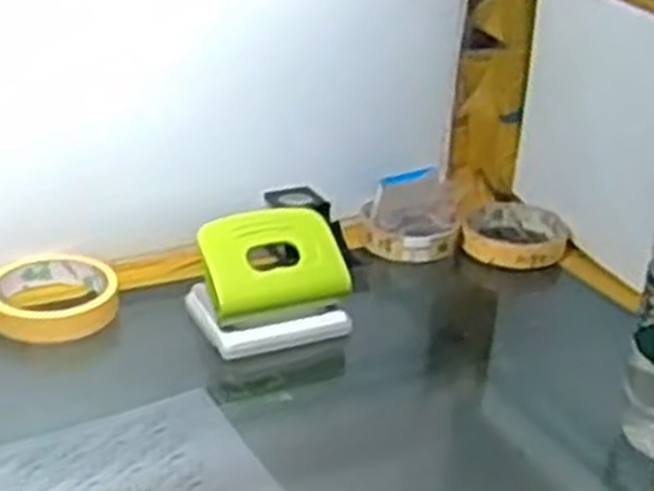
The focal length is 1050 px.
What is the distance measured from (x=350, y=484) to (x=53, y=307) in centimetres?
43.5

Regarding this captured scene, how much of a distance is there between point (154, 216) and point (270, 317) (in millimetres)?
290

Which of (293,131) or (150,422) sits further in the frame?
(293,131)

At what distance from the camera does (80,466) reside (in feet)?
1.981

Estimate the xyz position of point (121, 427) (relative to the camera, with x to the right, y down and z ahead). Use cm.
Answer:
(-12.8, 11.3, 64.8)

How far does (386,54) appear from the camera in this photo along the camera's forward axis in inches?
36.26

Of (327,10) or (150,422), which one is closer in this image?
(150,422)

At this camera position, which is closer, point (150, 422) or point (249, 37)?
point (150, 422)

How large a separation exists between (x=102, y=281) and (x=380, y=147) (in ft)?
0.939

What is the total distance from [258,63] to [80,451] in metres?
0.446

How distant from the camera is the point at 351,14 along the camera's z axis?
3.029 ft

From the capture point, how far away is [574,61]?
87.8cm

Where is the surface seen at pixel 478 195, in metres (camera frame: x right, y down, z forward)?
(0.142, -0.046, 1.005)

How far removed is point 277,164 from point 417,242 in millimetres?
174

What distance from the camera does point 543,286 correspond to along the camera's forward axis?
92.3cm

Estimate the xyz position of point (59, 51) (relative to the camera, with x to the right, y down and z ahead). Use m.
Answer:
(-0.240, -0.173, 0.940)

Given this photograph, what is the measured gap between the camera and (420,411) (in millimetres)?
1098

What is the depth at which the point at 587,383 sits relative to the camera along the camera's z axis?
0.925 m

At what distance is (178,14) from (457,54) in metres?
0.248

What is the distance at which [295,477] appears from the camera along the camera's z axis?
1.094m

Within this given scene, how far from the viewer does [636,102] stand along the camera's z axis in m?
0.809
